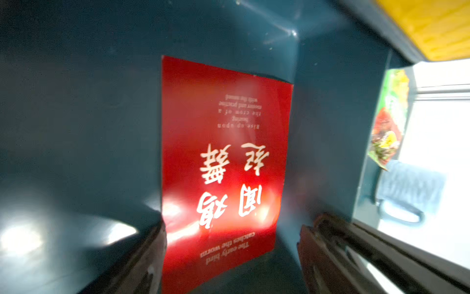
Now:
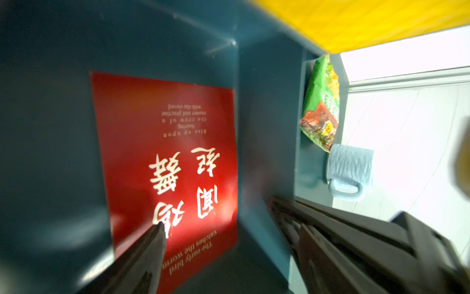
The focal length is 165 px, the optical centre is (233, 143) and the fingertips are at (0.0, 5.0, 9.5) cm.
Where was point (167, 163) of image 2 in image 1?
[217, 154]
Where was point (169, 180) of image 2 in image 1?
[217, 172]
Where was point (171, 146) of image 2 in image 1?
[223, 137]
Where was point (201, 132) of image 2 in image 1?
[253, 127]
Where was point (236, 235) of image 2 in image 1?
[273, 241]
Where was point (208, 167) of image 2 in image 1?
[255, 165]
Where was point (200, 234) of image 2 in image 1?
[239, 232]
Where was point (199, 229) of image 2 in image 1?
[238, 227]
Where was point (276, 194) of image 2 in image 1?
[328, 211]
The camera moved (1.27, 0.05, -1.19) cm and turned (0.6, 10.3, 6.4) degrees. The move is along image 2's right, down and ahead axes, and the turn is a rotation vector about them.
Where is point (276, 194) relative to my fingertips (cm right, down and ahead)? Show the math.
In image 1: (328, 211)
Lens distortion: small
Without the rotation = (328, 211) rotated by (-0.6, -10.3, -6.4) degrees = (298, 199)
Disparity in x = 298 − 276 = 22 px
Pixels from centre = 298 − 233 = 65 px
Depth = (focal length × move right − pixels from centre × move ahead) ÷ disparity = (165 × 1.27 − 65 × (-1.19)) ÷ 22 = (209.55 − (-77.35)) ÷ 22 = 286.9 ÷ 22 = 13.0 cm
Right of the camera ≈ 3.5 cm
Down from the camera ≈ 3.8 cm
Offset = (right, down, depth) − fingertips = (3.5, 3.8, 13.0) − (0.0, 5.0, 9.5) = (3.5, -1.2, 3.5) cm
Would closing now pinch that exact spot? no
